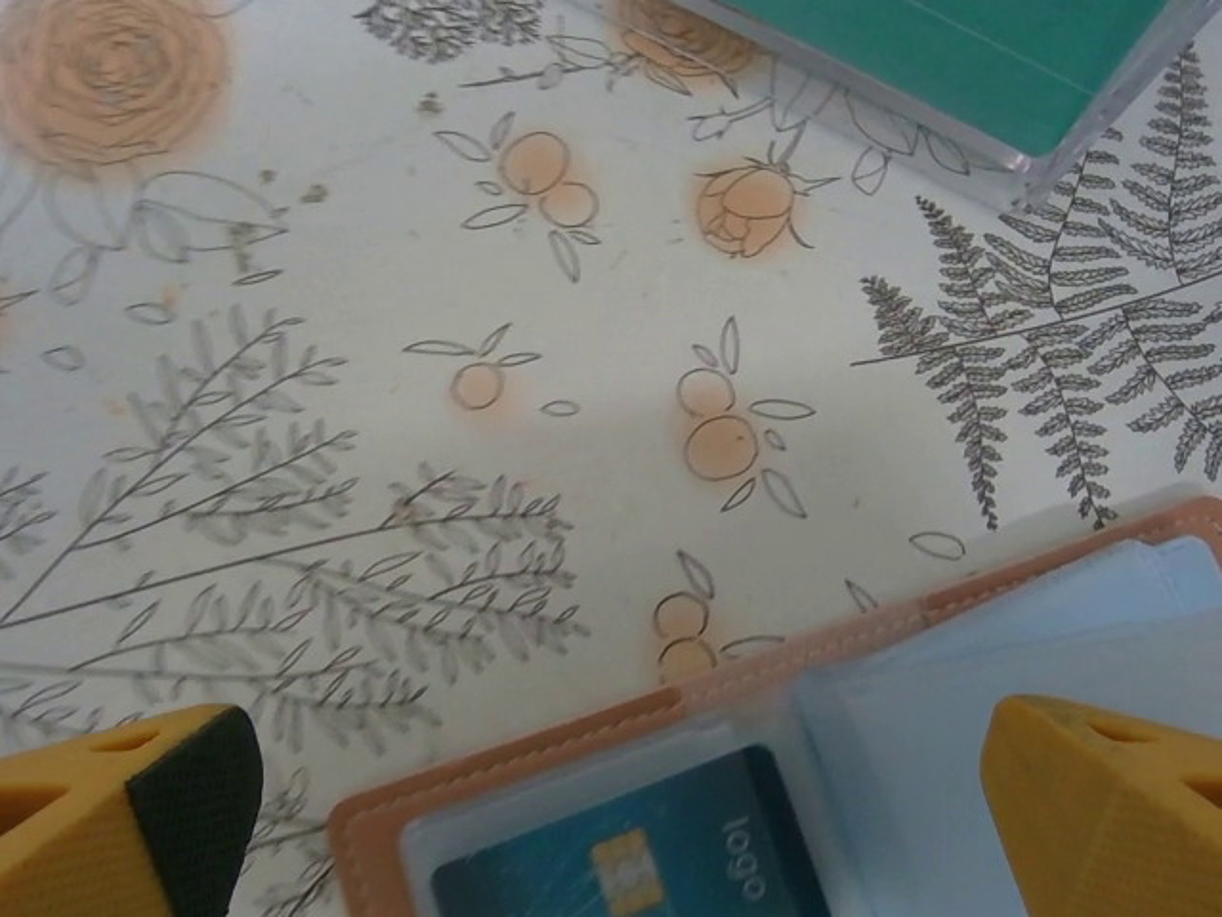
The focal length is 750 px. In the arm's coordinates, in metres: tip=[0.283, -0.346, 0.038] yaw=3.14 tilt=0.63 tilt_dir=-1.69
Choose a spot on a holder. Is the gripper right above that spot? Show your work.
Holder: pixel (575, 755)
Where the gripper would land: (604, 707)
Offset right in the image: about -0.005 m
Offset up in the image: about -0.007 m
Image right, in the arm's axes = (cos(yaw), sin(yaw)) = (cos(3.14), sin(3.14)) = (-1.000, 0.002)
Image up, in the arm's axes = (-sin(yaw), cos(yaw)) = (-0.002, -1.000)
Move = offset right * image right + offset up * image up = -0.005 * (-1.000, 0.002) + (-0.007) * (-0.002, -1.000) = (0.005, 0.007) m
Target = tip + move = (0.283, -0.346) + (0.005, 0.007) = (0.288, -0.339) m
Length of the move = sqrt(0.005^2 + 0.007^2) = 0.009 m
Lined up (within 0.02 m)? 0.009 < 0.02, so yes
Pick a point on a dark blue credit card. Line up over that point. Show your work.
Dark blue credit card: pixel (631, 870)
Where the gripper would land: (604, 707)
Offset right in the image: about 0.003 m
Offset up in the image: about -0.023 m
Image right, in the arm's axes = (cos(yaw), sin(yaw)) = (cos(3.14), sin(3.14)) = (-1.000, 0.002)
Image up, in the arm's axes = (-sin(yaw), cos(yaw)) = (-0.002, -1.000)
Move = offset right * image right + offset up * image up = 0.003 * (-1.000, 0.002) + (-0.023) * (-0.002, -1.000) = (-0.003, 0.023) m
Target = tip + move = (0.283, -0.346) + (-0.003, 0.023) = (0.280, -0.323) m
Length of the move = sqrt((-0.003)^2 + 0.023^2) = 0.023 m
Lined up to begin with (within 0.02 m)? 0.023 >= 0.02, so no
